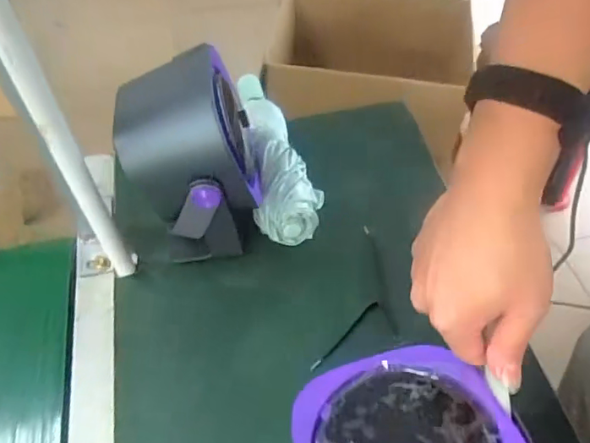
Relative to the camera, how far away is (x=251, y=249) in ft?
1.86

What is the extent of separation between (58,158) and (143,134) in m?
0.08

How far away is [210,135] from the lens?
0.46 metres

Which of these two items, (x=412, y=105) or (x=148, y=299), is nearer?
(x=148, y=299)

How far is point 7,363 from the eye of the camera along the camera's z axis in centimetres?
59.6

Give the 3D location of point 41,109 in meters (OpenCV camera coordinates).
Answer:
(-0.182, -0.080, 0.369)

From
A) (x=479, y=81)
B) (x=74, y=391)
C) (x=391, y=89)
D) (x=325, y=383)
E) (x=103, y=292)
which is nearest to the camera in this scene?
(x=479, y=81)

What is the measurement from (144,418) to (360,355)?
209mm

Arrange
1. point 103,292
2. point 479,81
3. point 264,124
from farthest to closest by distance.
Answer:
point 264,124 → point 103,292 → point 479,81

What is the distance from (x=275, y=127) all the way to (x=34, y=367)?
0.40 metres

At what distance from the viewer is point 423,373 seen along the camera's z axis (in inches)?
15.05

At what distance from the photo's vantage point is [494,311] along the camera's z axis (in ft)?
1.05

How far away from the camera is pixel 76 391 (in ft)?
1.60

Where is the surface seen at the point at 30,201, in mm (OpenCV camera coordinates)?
(-533, -40, 1037)

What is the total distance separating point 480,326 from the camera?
0.33 metres

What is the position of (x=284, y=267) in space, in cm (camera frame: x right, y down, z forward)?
(-1.2, 5.0, 56.3)

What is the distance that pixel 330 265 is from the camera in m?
0.57

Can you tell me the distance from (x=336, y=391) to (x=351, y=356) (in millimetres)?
125

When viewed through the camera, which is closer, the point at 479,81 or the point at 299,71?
the point at 479,81

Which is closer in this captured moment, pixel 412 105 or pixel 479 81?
pixel 479 81

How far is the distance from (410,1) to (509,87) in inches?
63.60

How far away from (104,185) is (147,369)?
0.930 ft

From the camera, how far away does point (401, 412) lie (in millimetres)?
351
